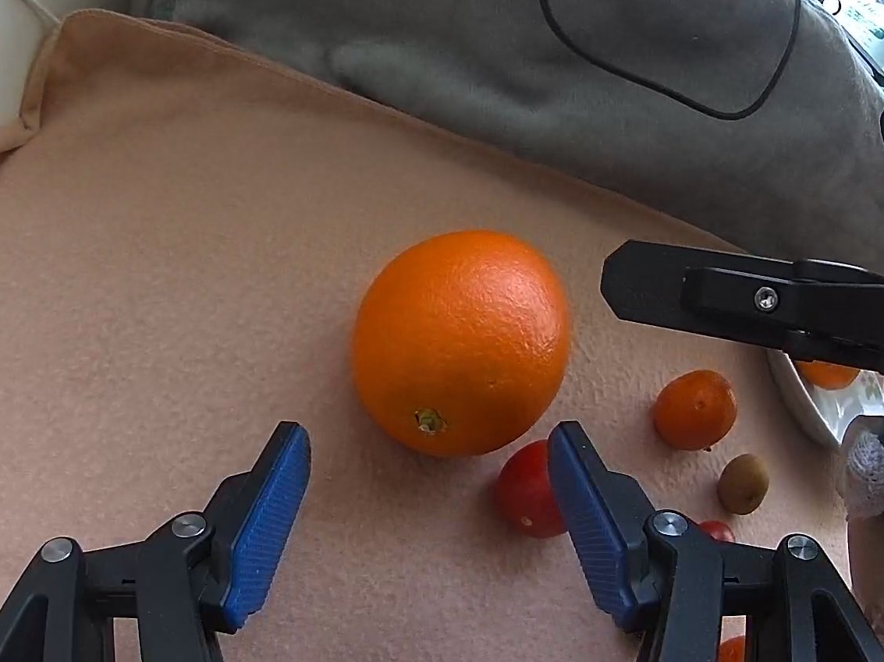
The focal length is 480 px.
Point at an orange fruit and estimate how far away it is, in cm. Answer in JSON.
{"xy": [462, 324], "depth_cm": 11.5}
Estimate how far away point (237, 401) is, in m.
0.133
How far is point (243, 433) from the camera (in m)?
0.128
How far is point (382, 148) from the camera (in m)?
0.233
